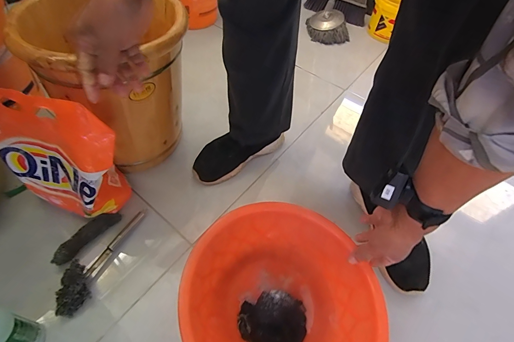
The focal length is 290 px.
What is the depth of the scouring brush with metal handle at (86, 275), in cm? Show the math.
Edge pixels: (140, 211), (68, 317)
Actual size ≈ 27.8 cm
Apparent size = sqrt((140 - 68)^2 + (317 - 211)^2) = 128 px
Distance from the camera = focal length * actual size / apparent size = 290 * 27.8 / 128 = 63.0 cm
